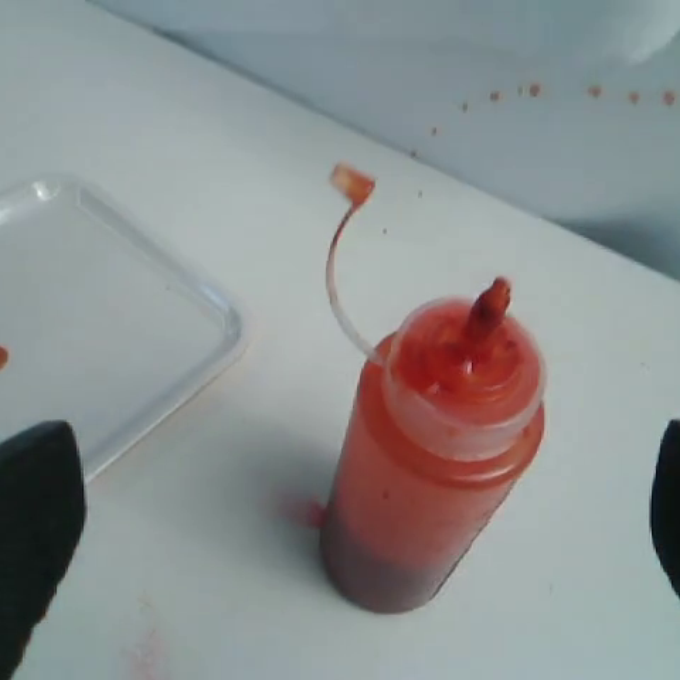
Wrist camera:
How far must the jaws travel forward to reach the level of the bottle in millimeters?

100 mm

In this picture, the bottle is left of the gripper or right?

Right

